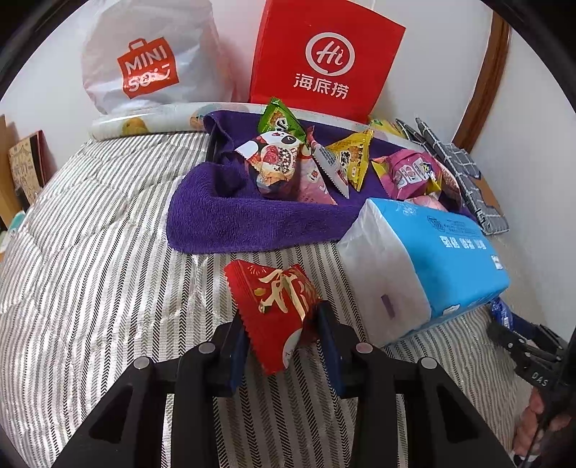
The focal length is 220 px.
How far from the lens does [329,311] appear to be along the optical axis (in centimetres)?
10.5

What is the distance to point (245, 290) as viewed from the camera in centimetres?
9.8

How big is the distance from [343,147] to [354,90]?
0.596 feet

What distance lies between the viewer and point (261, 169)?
0.143 m

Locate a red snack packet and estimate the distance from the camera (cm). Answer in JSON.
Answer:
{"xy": [275, 306], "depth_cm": 9.7}

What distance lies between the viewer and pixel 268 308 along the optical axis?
96mm

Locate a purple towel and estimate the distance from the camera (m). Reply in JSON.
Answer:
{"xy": [230, 216], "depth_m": 0.129}

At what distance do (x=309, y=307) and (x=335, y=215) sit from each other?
6.8 centimetres

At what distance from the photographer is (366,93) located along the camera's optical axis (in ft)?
0.982

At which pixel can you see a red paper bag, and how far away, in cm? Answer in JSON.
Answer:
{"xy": [324, 61], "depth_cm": 25.5}

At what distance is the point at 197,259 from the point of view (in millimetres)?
141

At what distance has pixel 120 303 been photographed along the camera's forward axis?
0.107 m

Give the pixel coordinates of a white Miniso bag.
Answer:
(144, 61)

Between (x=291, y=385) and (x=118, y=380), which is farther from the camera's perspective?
(x=291, y=385)

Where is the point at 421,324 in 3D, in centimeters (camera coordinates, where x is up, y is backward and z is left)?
(-3.6, -8.8, -6.7)

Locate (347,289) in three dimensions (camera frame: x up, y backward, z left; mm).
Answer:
(-28, -150, -45)

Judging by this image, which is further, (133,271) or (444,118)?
(444,118)

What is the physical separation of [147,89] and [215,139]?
0.171 meters

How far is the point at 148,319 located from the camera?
0.106 m

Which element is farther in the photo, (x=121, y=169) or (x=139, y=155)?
(x=139, y=155)

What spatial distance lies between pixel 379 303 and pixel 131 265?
0.162 m

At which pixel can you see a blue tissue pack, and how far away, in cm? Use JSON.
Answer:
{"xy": [425, 259], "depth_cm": 10.0}
